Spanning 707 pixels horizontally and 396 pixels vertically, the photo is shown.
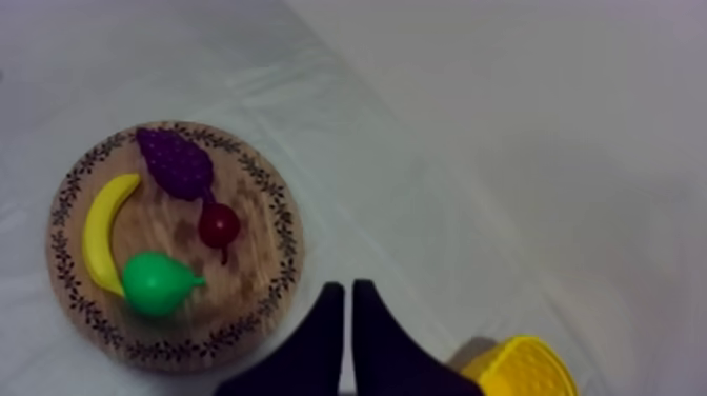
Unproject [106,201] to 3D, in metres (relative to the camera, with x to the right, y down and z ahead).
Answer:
(-0.276, 0.003, 0.375)

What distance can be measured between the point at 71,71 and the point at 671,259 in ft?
2.94

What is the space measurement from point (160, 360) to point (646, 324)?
67.1 cm

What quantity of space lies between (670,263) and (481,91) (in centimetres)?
38.0

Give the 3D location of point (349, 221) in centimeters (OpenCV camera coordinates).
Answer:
(-2.0, 2.9, 52.6)

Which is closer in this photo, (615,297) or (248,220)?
(248,220)

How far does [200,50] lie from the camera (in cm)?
55.8

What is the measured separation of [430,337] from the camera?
49.6cm

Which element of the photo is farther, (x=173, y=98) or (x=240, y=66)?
(x=240, y=66)

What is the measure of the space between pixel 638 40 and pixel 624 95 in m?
0.07

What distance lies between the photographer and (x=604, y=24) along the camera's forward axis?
0.41 m

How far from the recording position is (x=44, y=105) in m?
0.41

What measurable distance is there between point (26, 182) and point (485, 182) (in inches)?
25.15

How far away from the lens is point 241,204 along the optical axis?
0.47 metres

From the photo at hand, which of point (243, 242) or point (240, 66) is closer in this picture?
point (243, 242)

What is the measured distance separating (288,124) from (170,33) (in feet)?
0.82

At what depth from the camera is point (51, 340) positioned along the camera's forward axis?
31.3 centimetres

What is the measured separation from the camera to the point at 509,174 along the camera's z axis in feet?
1.91

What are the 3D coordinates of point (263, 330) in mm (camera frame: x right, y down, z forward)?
(-108, 139, 409)

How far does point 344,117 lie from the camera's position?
606 mm

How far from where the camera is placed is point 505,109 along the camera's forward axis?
0.55 m
